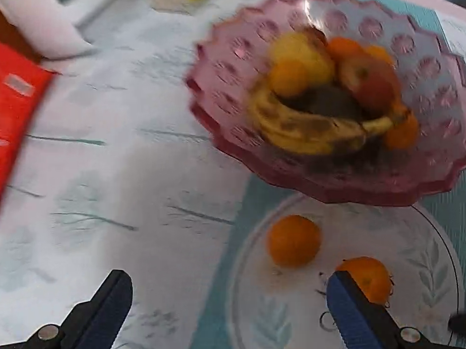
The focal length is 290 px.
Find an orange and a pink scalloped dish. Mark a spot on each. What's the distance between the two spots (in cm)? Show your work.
Orange: pixel (293, 241), depth ≈ 19.9 cm
Pink scalloped dish: pixel (439, 95), depth ≈ 21.5 cm
Gap across the image ≈ 21.1 cm
Depth gap = 21.5 − 19.9 = 1.6 cm
Distance = √(gap across the image² + depth gap²) = √(21.1² + 1.6²) = 21.2 cm
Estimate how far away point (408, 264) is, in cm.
20.3
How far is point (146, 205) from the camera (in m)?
0.275
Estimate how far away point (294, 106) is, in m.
0.225
